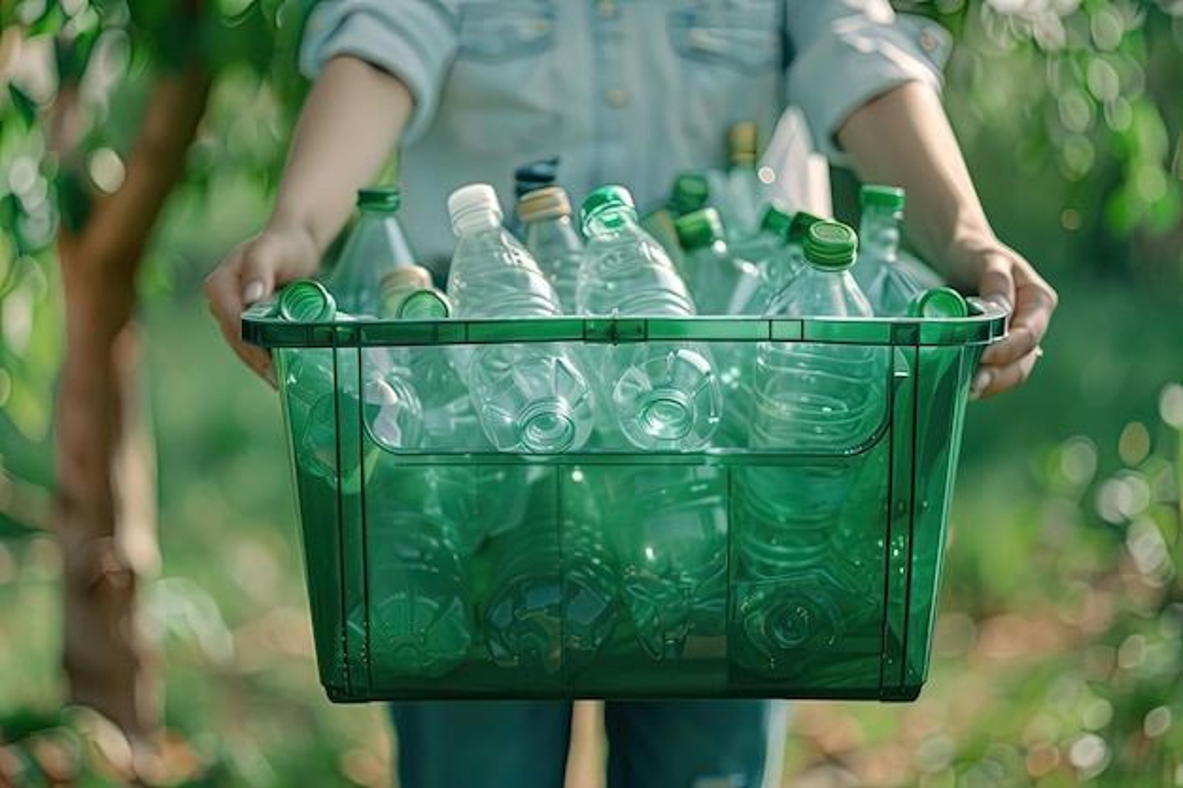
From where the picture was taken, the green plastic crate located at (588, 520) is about 60 in away.
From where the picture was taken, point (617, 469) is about 60 in away.
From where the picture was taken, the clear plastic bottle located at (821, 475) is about 60 in away.
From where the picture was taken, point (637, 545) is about 60 in away.
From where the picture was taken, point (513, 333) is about 58 in away.
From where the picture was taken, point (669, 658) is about 61 in away.
